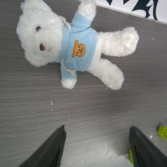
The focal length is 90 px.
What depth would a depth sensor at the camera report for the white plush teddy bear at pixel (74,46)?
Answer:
Estimated at 23.6 centimetres.
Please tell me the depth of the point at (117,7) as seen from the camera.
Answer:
Maybe 42.5 centimetres.
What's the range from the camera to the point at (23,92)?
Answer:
I'd say 27.8 centimetres.
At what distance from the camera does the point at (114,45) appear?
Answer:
Somewhere near 24.9 centimetres.
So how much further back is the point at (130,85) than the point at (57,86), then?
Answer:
The point at (130,85) sits 5.2 centimetres further back.
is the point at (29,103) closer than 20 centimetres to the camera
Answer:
No.
